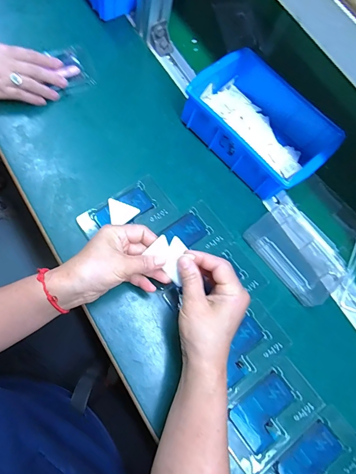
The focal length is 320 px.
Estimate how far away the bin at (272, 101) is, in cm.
46.5
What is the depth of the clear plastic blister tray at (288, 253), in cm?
42.9
